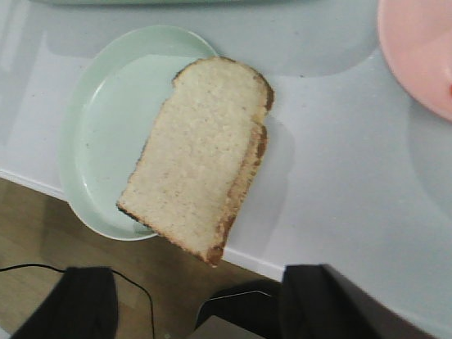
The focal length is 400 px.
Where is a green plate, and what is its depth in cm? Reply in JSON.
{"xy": [119, 94], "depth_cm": 38.5}
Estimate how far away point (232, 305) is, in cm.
108.2
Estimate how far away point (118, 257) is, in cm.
139.5
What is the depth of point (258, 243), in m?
0.295
